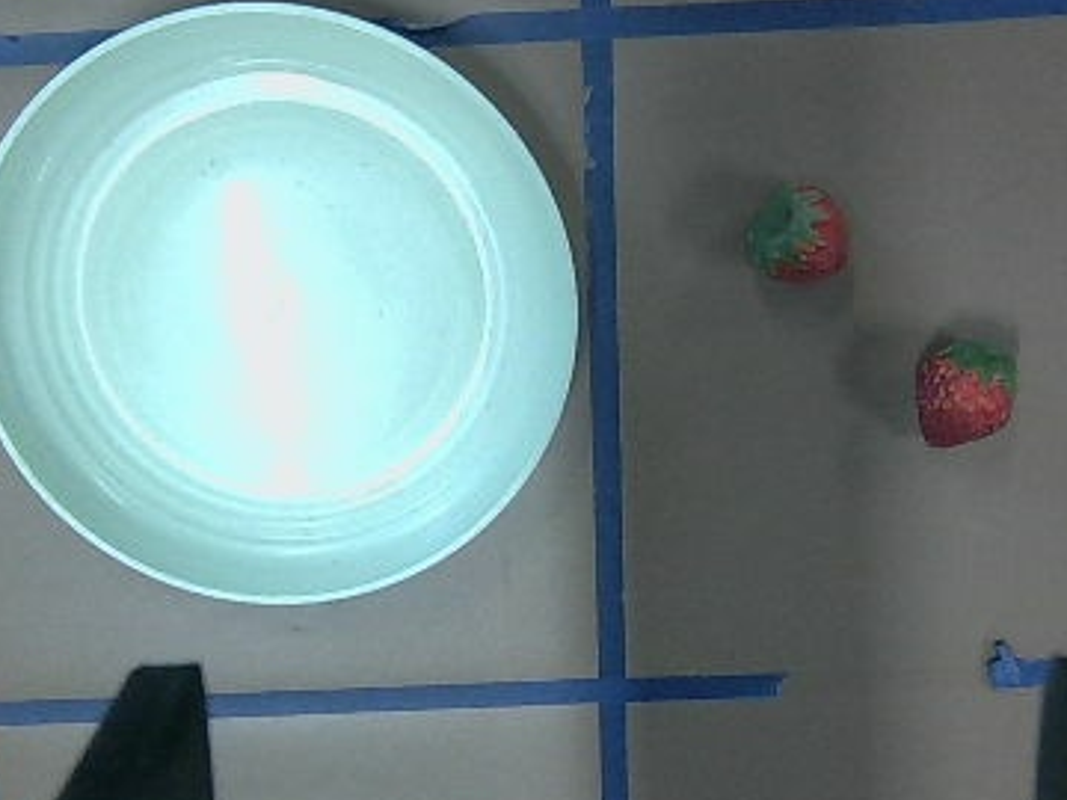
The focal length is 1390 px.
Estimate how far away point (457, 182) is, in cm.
44.7
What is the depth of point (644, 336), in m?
0.472
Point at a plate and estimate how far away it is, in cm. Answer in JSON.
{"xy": [271, 288], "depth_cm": 46.0}
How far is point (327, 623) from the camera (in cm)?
50.1
